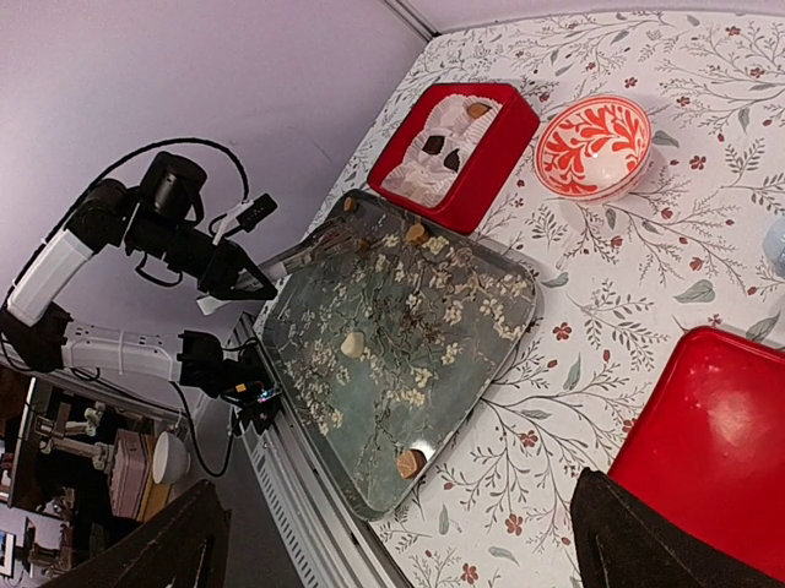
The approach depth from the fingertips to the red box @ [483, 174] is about 0.391 meters.
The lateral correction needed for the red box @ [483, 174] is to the right.
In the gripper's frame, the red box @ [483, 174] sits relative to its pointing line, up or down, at 0.018 meters up.
